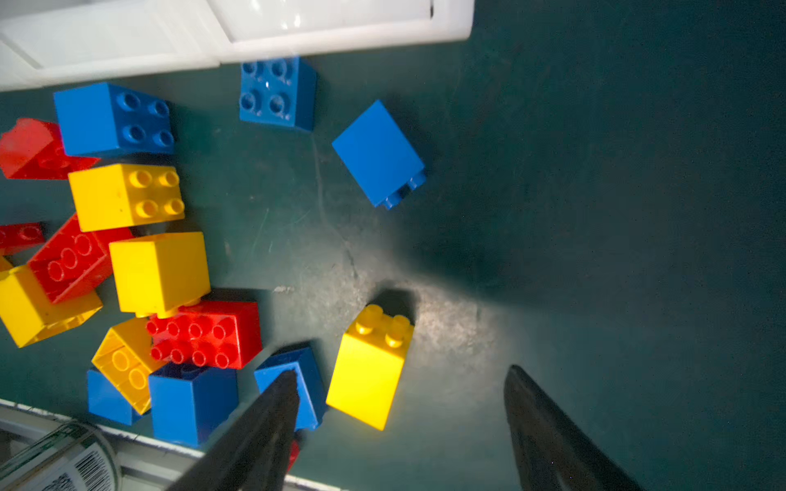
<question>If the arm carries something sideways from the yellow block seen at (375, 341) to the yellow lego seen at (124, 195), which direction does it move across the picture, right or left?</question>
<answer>Left</answer>
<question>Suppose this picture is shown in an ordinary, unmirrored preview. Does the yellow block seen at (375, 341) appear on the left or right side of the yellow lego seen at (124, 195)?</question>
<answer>Right</answer>
